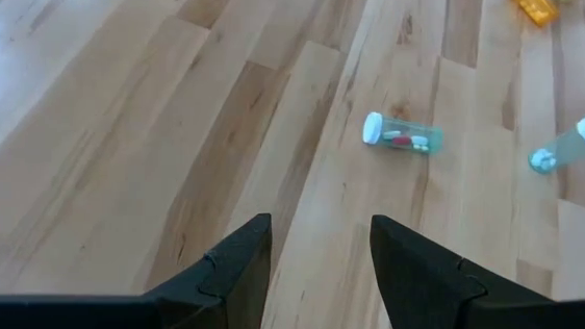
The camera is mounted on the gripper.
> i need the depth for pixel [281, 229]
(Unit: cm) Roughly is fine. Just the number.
25
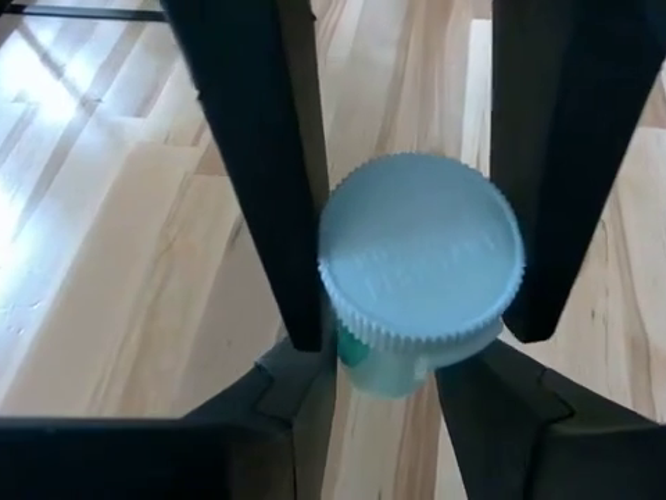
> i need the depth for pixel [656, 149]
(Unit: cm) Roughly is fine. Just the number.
27
